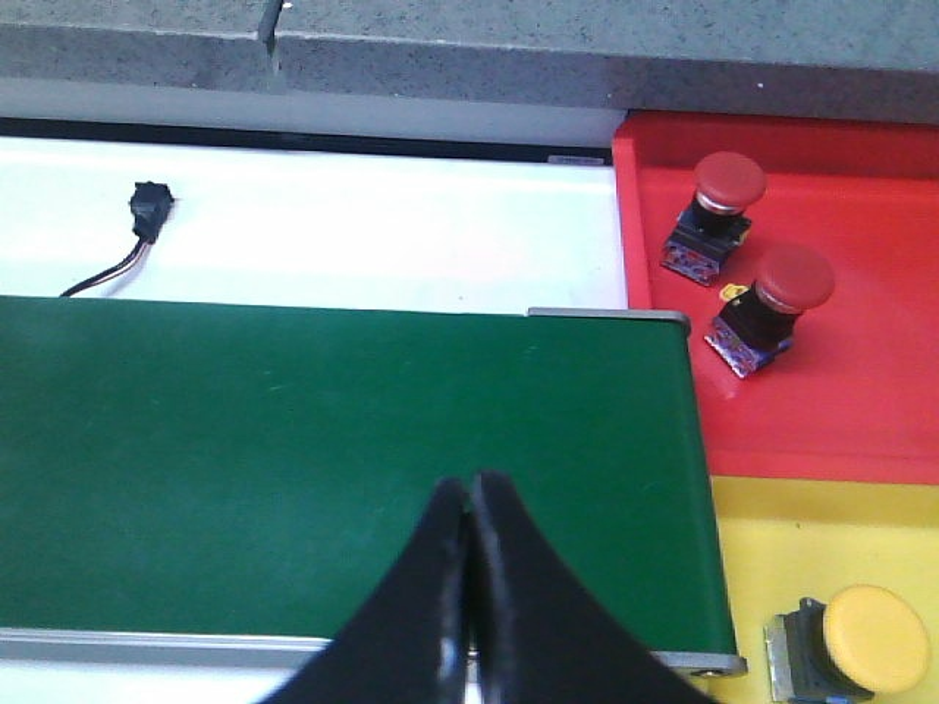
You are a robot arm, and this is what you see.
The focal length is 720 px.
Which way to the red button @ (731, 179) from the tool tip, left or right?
right

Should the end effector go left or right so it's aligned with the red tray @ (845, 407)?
right

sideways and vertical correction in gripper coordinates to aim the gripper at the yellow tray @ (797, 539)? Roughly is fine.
right by 16 centimetres; down by 15 centimetres

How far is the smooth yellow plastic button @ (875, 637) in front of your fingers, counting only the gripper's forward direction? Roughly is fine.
11 centimetres

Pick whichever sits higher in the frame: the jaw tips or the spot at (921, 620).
the jaw tips

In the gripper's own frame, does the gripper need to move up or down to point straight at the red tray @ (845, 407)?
down

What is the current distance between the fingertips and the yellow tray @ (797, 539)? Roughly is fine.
30 centimetres

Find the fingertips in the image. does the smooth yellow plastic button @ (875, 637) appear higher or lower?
lower

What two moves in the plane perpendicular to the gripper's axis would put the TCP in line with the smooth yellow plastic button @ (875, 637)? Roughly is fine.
right by 15 centimetres; down by 13 centimetres

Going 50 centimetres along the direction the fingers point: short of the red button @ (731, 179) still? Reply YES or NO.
NO

